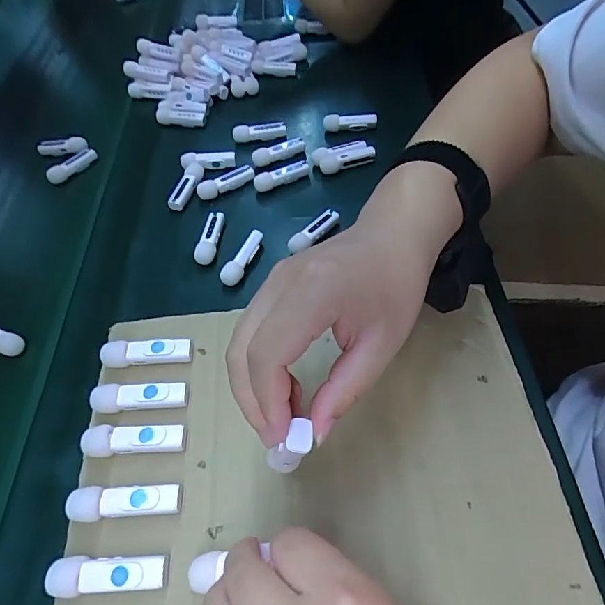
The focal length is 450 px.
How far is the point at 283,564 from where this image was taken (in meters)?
0.180

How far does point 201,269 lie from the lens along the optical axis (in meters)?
0.443

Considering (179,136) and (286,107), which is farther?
(286,107)

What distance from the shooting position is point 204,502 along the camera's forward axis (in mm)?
276

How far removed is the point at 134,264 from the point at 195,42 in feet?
1.233

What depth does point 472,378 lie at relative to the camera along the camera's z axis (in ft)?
1.007

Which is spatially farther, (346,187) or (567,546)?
(346,187)

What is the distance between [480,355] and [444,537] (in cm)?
12.5

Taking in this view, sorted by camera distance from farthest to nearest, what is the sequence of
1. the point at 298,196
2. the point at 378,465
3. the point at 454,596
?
1. the point at 298,196
2. the point at 378,465
3. the point at 454,596

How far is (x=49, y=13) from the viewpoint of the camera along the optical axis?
1.172 meters

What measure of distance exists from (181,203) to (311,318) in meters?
0.346

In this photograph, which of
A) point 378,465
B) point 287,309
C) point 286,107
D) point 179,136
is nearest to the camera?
point 287,309

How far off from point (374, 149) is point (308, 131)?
10.3 cm

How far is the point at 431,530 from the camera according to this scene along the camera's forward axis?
256 millimetres

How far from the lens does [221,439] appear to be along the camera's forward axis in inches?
11.63

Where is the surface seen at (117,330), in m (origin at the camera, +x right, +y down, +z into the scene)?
(-0.146, 0.022, 0.353)

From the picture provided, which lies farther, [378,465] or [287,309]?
[378,465]

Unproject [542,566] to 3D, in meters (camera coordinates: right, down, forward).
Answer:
(0.132, 0.145, 0.243)

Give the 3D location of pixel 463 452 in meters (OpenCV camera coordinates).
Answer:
(0.101, 0.094, 0.279)

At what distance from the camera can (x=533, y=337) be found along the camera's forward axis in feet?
1.812

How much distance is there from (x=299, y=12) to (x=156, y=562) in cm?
75.2

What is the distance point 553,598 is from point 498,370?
0.133 m

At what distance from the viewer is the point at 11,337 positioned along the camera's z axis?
412mm
